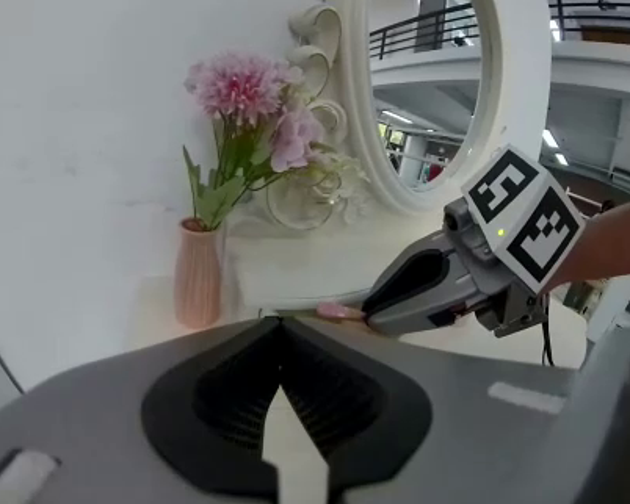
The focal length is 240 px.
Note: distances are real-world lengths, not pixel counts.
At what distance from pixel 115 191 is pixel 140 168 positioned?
0.05m

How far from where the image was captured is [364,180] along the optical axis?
1.210 feet

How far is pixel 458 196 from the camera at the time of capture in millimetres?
519

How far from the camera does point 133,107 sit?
19.4cm

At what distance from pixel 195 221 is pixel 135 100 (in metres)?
0.17

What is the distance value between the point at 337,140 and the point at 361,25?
0.537ft

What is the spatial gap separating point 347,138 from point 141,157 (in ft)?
0.92

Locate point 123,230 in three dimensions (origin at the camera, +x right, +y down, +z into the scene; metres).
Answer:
(-0.257, -0.019, 0.258)

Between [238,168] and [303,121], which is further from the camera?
[238,168]

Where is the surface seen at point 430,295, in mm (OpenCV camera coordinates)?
(96, 37, 195)

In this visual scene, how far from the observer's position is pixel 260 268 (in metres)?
0.27

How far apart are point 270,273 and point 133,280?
0.722 ft

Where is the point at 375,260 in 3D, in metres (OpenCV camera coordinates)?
(0.093, 0.014, 0.369)

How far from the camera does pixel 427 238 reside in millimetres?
238

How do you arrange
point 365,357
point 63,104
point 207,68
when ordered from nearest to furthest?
point 365,357, point 207,68, point 63,104

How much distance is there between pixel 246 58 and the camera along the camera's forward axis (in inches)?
4.62

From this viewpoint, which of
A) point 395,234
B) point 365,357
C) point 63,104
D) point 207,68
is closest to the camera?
point 365,357

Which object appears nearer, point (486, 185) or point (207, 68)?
point (207, 68)

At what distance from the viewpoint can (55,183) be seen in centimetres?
18.4

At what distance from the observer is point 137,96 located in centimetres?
19.0

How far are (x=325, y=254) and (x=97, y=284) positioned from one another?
347mm

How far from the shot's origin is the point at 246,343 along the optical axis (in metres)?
0.09
